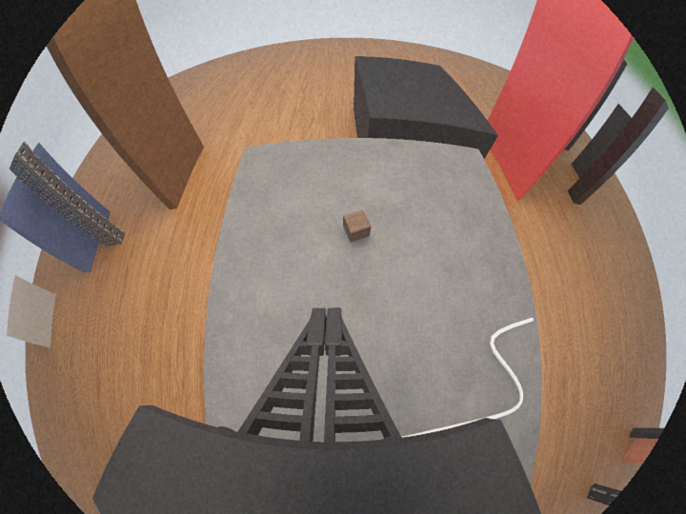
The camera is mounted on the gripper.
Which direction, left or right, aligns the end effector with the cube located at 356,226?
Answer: Right
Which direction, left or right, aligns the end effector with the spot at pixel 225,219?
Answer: Left
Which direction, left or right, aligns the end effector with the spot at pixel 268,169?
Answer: Left
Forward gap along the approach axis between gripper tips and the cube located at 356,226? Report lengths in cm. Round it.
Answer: 20 centimetres
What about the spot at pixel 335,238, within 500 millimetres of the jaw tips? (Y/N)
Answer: Y
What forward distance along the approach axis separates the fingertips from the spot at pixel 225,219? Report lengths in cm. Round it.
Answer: 25 centimetres
